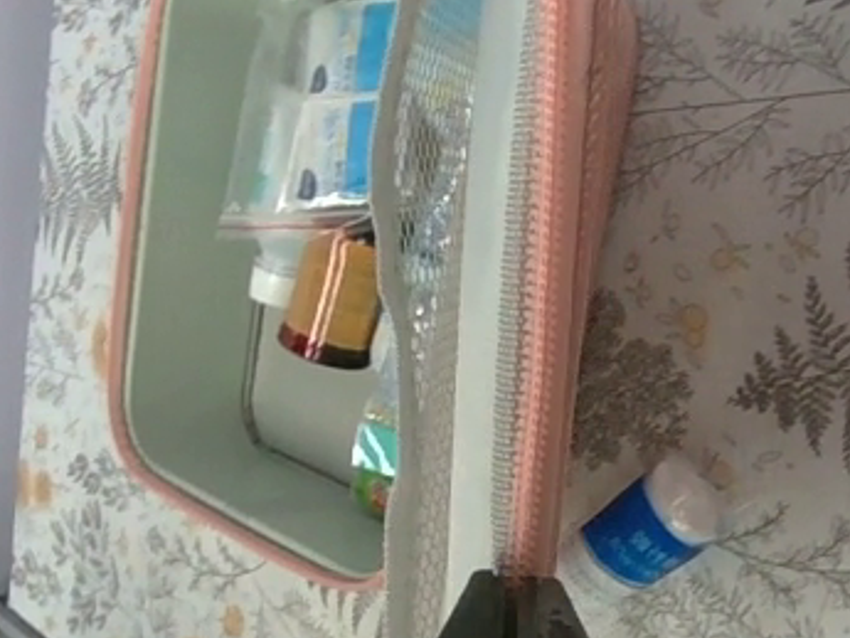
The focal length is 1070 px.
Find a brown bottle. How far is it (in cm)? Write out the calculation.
Pixel: (328, 321)
Endpoints: (320, 362), (351, 225)
Apparent size = sqrt((351 - 320)^2 + (362 - 225)^2) = 140 px
Actual size ≈ 6.5 cm
Distance from the camera = focal length * actual size / apparent size = 1070 * 6.5 / 140 = 49.7 cm
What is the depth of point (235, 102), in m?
0.501
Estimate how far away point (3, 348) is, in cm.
80.6
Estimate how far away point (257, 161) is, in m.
0.500
